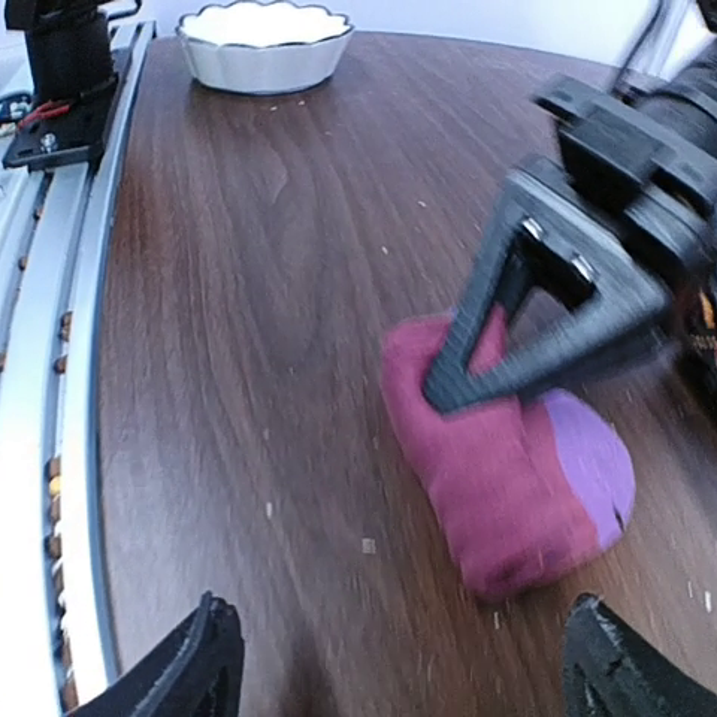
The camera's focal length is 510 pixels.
1. From the wrist cam's point of view, where is the white dish seen at (247, 48) relative to the gripper's aim, horizontally and vertically?
A: right 10.2 cm, then down 16.1 cm B: right 10.2 cm, then up 16.1 cm C: left 10.2 cm, then up 16.1 cm D: left 10.2 cm, then down 16.1 cm
C
2. Determine the axial distance between the fingertips and the white dish seen at (247, 48).
A: 57.8 cm B: 28.8 cm
B
